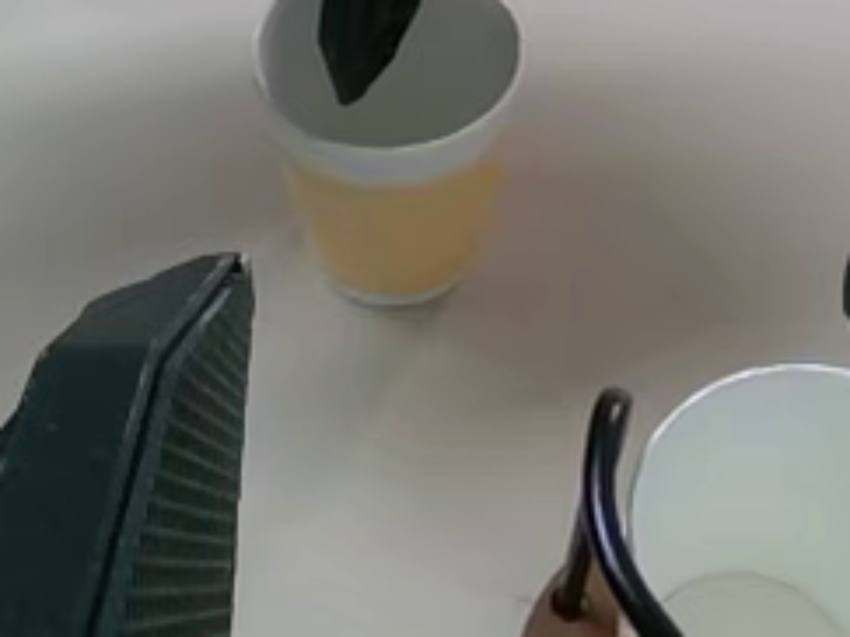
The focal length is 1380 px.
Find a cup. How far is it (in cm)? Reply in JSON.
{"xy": [397, 173], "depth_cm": 34.9}
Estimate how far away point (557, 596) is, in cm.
33.8
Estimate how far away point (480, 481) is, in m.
0.373
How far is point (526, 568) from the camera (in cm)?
35.8
